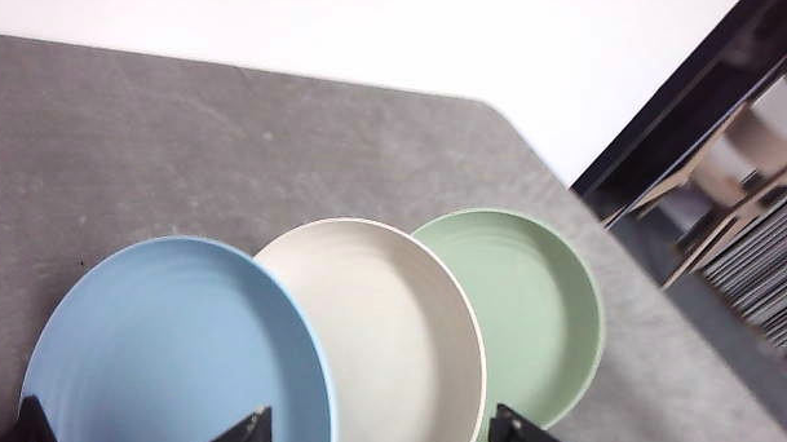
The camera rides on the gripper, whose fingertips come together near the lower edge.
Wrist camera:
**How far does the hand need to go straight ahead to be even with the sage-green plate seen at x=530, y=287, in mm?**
366 millimetres.

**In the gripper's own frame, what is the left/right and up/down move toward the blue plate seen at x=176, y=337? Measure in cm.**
Left by 11.6 centimetres and down by 6.0 centimetres.

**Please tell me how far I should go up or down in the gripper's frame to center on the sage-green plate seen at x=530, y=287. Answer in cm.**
Down by 9.0 centimetres.

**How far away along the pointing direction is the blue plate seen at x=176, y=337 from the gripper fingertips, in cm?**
18.7 centimetres.

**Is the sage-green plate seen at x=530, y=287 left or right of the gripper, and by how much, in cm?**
Right by 12.7 centimetres.

